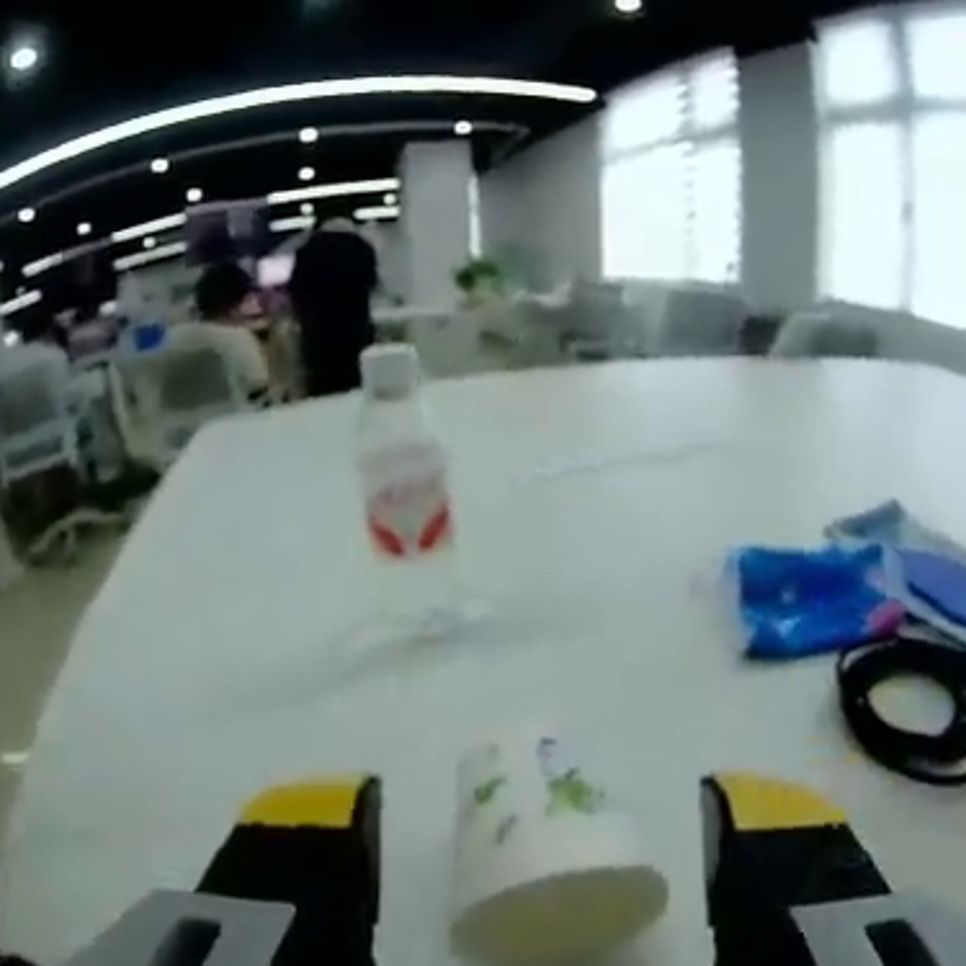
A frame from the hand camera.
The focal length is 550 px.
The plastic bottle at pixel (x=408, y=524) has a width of 44 mm.
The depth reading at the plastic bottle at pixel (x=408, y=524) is 289 mm.
